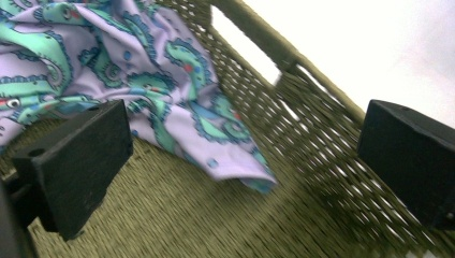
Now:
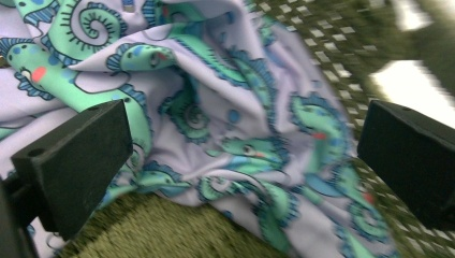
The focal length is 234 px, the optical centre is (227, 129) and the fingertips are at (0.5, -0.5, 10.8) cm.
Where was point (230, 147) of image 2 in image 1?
[133, 84]
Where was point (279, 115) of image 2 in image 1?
[158, 54]
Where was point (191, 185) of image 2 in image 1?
[101, 103]
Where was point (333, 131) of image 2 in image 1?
[194, 62]
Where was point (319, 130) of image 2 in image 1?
[183, 61]
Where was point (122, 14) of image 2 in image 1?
out of view
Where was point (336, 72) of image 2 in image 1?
[198, 30]
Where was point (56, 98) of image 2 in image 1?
[4, 40]
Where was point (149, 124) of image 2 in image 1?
[68, 59]
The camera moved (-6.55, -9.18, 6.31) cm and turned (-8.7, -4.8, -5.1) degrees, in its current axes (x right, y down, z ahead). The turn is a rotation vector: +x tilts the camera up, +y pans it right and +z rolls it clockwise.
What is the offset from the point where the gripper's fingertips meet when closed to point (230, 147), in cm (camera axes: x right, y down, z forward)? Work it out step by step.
Match in image 1: (133, 84)
Lens distortion: small
Corrected for the turn = (133, 84) rotated by (8.7, 4.8, 5.1) degrees = (157, 40)
Parallax in y = 40 - 147 = -107 px
Pixels from centre = 40 - 129 = -89 px
Depth = (focal length * move down - pixels from centre * move ahead) / parallax = (234 * (-9.18) - (-89) * 6.31) / (-107) = (-2148.12 - (-561.59)) / (-107) = -1586.53 / (-107) = 14.8 cm
Right of the camera = (x - centre x) * depth / focal length = (230 - 227) * 14.8 / 234 = 0.2 cm
Down from the camera = (y - centre y) * depth / focal length = (147 - 129) * 14.8 / 234 = 1.1 cm
Offset = (right, down, depth) - fingertips = (0.2, 1.1, 14.8) - (0.5, -0.5, 10.8) = (-0.3, 1.6, 4.0) cm
Between the fingers? no
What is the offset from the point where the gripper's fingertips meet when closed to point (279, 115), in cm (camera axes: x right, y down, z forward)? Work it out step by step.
Match in image 1: (158, 54)
Lens distortion: small
Corrected for the turn = (158, 54) rotated by (8.7, 4.8, 5.1) degrees = (184, 9)
Parallax in y = 9 - 115 = -106 px
Pixels from centre = 9 - 129 = -120 px
Depth = (focal length * move down - pixels from centre * move ahead) / parallax = (234 * (-9.18) - (-120) * 6.31) / (-106) = (-2148.12 - (-757.2)) / (-106) = -1390.92 / (-106) = 13.1 cm
Right of the camera = (x - centre x) * depth / focal length = (279 - 227) * 13.1 / 234 = 2.9 cm
Down from the camera = (y - centre y) * depth / focal length = (115 - 129) * 13.1 / 234 = -0.8 cm
Offset = (right, down, depth) - fingertips = (2.9, -0.8, 13.1) - (0.5, -0.5, 10.8) = (2.4, -0.3, 2.3) cm
Between the fingers? no
